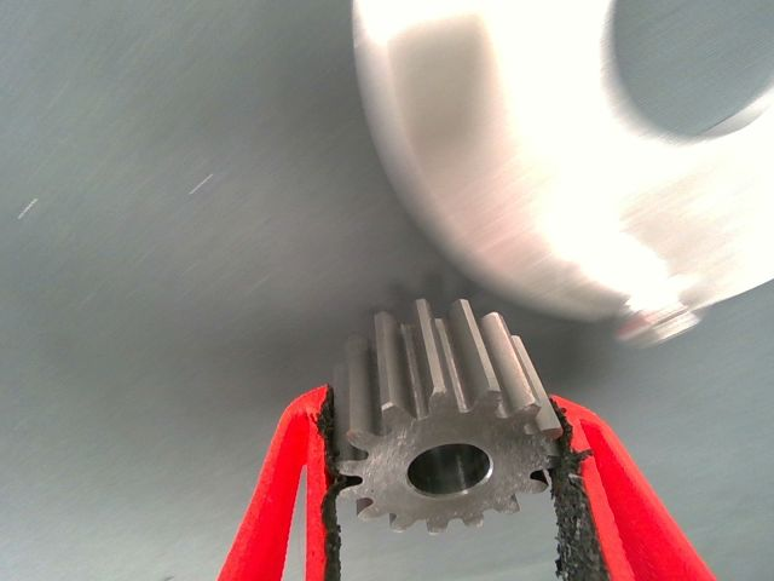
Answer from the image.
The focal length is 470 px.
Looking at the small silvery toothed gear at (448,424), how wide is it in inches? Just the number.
1.5
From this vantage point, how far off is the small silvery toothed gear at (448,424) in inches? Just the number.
3.0
